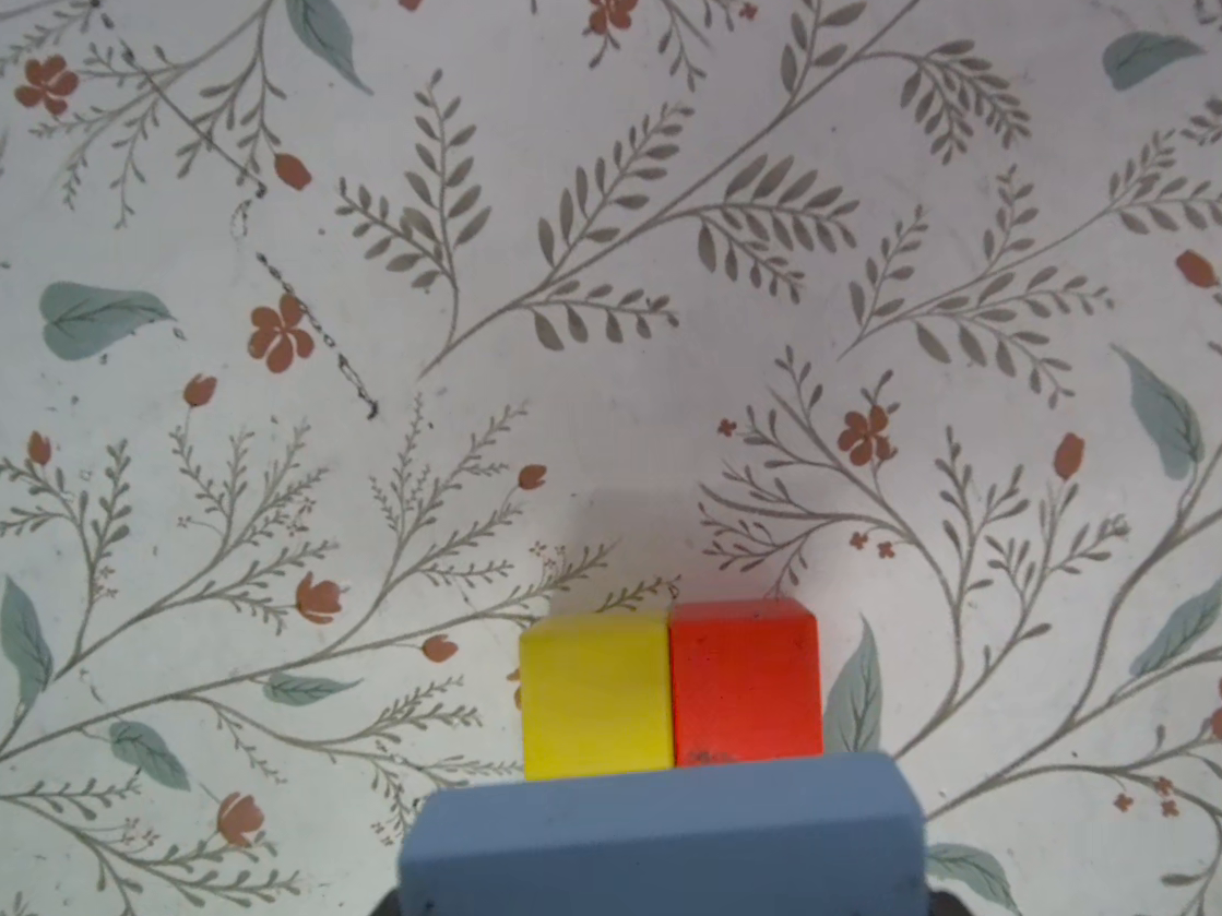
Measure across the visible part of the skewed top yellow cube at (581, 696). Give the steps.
Actual size ~ 2.9 cm
Endpoints: (522, 699), (670, 692)
Apparent size = sqrt((670 - 522)**2 + (699 - 692)**2) = 148 px
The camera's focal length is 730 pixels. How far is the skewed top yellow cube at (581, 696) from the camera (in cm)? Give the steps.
Depth = focal length * actual size / apparent size = 730 * 2.9 / 148 = 14.3 cm
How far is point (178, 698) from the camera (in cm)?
17.8
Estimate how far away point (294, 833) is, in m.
0.177
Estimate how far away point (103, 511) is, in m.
0.178
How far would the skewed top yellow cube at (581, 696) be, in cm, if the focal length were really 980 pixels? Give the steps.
Depth = focal length * actual size / apparent size = 980 * 2.9 / 148 = 19.2 cm
